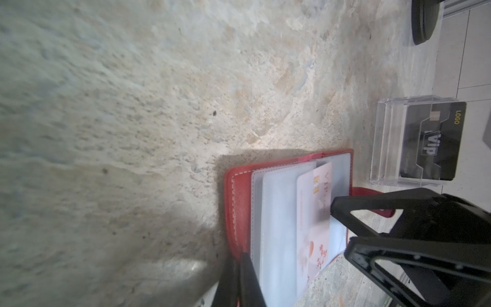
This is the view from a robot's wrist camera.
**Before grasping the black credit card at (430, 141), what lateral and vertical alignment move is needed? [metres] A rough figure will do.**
right by 0.25 m, then up by 0.01 m

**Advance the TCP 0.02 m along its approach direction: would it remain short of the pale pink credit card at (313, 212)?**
yes

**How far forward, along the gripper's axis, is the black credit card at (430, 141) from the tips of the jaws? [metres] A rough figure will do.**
0.14 m

